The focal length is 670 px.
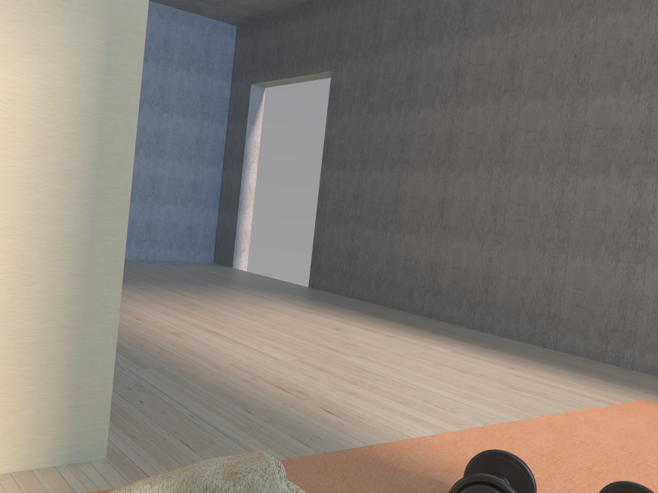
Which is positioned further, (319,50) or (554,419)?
(319,50)

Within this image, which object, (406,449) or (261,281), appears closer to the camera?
(406,449)

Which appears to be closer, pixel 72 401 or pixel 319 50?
pixel 72 401

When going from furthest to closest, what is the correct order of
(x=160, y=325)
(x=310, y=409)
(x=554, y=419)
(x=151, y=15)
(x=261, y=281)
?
(x=151, y=15) → (x=261, y=281) → (x=160, y=325) → (x=554, y=419) → (x=310, y=409)

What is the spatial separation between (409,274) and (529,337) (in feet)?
3.89

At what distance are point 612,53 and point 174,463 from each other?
11.9 feet

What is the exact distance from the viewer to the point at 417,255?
209 inches

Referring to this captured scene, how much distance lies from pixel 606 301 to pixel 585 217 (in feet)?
1.76

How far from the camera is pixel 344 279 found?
19.7 feet

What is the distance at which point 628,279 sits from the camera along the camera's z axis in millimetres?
3989

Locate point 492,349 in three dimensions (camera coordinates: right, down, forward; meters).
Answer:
(0.99, 0.63, 4.10)

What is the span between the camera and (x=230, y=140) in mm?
7711

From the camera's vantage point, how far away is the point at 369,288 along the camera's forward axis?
5.72 metres

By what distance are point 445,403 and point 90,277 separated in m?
1.60

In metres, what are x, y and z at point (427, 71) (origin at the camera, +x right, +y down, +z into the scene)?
(0.78, -1.39, 5.34)

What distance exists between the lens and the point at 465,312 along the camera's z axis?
16.1ft

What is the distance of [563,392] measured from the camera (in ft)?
10.4

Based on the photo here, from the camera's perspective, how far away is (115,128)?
1695 millimetres

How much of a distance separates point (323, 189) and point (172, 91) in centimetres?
229

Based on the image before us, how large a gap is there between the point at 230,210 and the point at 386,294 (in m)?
2.74

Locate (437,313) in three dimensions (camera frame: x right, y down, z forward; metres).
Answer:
(0.83, 0.51, 5.12)

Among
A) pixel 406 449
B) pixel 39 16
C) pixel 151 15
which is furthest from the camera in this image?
pixel 151 15

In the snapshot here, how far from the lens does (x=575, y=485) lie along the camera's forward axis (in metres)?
1.98
